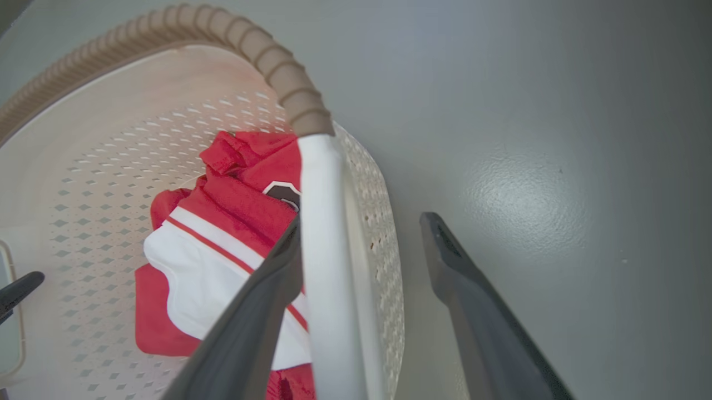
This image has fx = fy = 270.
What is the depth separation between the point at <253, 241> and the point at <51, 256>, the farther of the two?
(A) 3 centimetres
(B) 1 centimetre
A
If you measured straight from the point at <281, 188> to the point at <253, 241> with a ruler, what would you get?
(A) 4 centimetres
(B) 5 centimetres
A
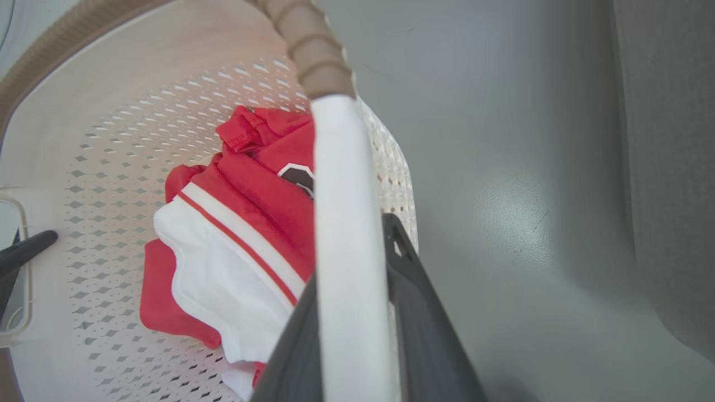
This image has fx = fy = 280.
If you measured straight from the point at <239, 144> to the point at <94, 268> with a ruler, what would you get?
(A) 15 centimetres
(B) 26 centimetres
A
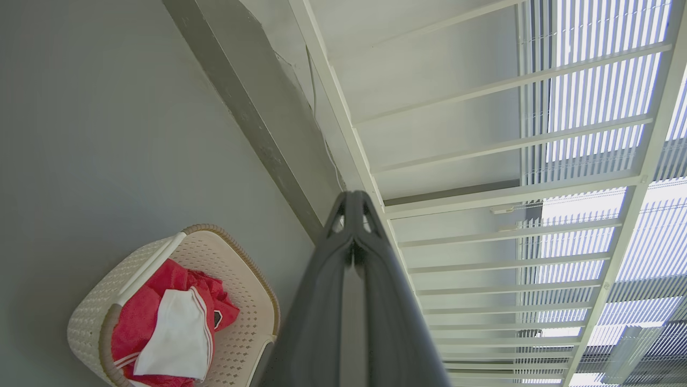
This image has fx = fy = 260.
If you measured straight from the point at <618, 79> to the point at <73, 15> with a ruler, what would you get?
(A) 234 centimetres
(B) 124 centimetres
B
